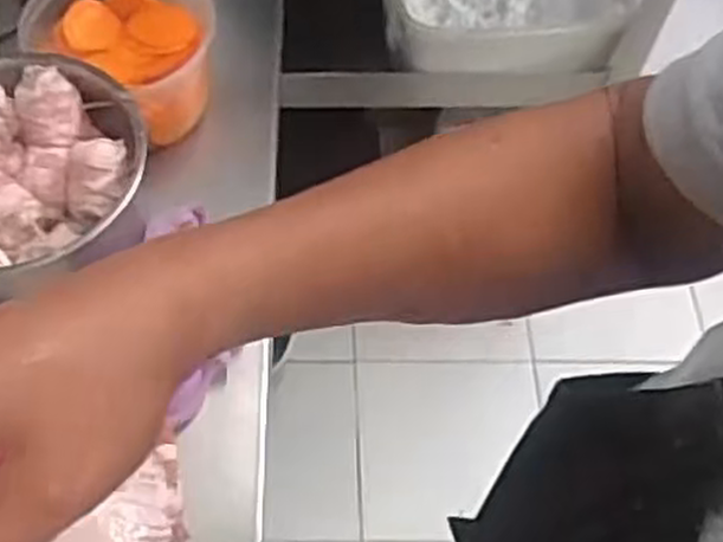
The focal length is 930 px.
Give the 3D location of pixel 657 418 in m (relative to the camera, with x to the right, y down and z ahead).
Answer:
(0.088, 0.044, 0.289)

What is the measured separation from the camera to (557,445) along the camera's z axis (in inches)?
13.69

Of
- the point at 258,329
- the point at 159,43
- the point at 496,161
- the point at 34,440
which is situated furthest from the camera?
the point at 159,43

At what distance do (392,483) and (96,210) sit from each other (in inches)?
35.54

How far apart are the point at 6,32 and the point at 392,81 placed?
494 mm

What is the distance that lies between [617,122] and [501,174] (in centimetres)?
5.8

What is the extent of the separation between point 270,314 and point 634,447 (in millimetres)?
133

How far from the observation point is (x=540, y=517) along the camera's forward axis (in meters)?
0.339

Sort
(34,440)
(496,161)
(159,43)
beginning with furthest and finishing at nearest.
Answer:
1. (159,43)
2. (496,161)
3. (34,440)

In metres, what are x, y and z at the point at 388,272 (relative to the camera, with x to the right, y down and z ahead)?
(0.010, 0.000, 0.374)

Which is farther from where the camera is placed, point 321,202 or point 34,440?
point 321,202

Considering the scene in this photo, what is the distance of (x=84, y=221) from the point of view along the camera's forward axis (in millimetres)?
574

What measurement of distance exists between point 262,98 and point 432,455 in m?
0.686

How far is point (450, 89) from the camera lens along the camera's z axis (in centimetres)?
113.6

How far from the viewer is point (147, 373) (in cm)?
29.7

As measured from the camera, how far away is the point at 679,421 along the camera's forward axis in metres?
0.278

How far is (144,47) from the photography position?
70.5 cm

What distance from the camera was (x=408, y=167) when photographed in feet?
1.284

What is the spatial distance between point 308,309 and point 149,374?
79mm

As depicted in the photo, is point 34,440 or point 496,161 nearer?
point 34,440

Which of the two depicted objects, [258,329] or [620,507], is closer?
[620,507]

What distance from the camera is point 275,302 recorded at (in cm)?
34.4

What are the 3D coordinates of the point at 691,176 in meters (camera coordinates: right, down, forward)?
(0.124, -0.036, 0.362)
